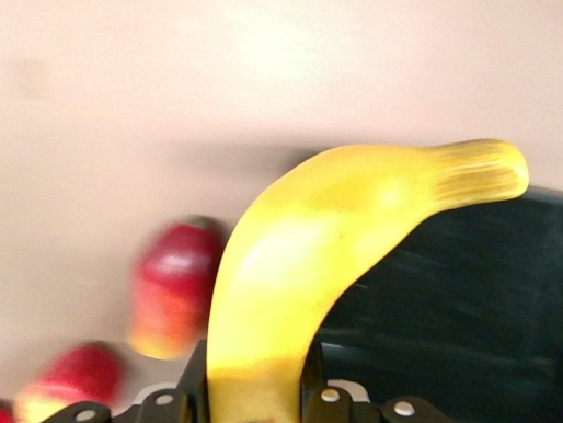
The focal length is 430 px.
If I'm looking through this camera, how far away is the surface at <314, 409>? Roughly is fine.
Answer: 4 in.
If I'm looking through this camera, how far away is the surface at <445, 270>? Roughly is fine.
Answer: 13 in.
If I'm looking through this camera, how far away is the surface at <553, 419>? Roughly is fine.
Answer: 15 in.
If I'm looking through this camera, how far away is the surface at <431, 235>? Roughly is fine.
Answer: 13 in.
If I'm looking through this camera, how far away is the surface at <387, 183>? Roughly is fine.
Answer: 5 in.
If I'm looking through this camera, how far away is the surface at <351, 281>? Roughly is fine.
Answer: 5 in.
